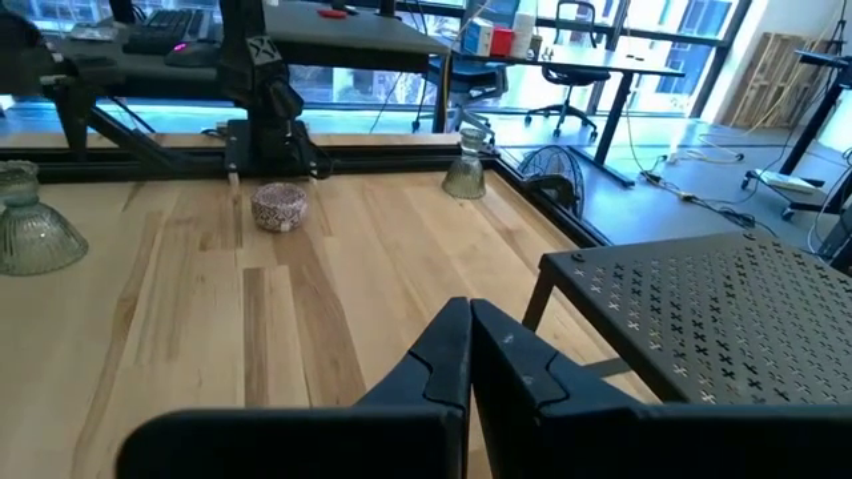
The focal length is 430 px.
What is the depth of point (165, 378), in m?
0.32
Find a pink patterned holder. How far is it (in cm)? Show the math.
Position in the image: (280, 198)
Edges: (252, 206), (306, 206)
Apparent size = 306 - 252 = 54 px
Physical size ≈ 6.1 cm
Distance from the camera = focal length · physical size / apparent size = 430 · 6.1 / 54 = 48.6 cm
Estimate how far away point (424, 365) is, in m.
0.07
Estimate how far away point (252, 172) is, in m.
0.61
